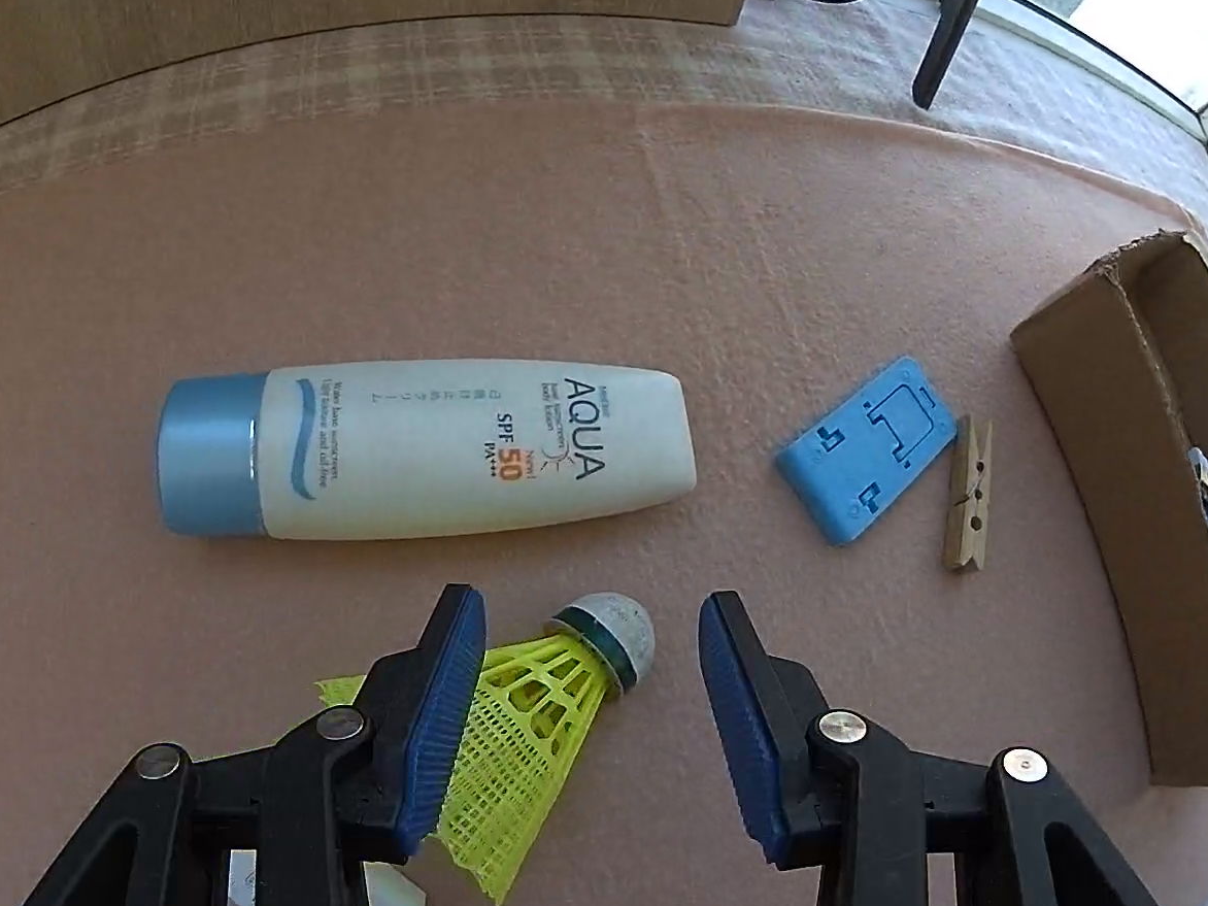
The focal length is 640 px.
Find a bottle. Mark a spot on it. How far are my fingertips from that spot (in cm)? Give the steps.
Where the fingertips would meet: at (592, 601), depth ≈ 13.1 cm
Bottle: at (363, 446), depth ≈ 14.3 cm
Ahead = object depth - fingertip depth = 14.3 - 13.1 = 1.2 cm
Right of the fingertips ≈ -5.4 cm
Down from the fingertips ≈ -3.2 cm
Distance = sqrt(ahead^2 + right^2 + down^2) = sqrt(1.2^2 + (-5.4)^2 + (-3.2)^2) = 6.4 cm
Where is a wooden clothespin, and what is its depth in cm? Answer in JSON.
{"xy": [970, 470], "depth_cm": 19.9}
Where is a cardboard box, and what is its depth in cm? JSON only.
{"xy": [1136, 363], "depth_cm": 17.7}
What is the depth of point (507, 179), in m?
0.211
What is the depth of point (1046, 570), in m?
0.207
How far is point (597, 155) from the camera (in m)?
0.223
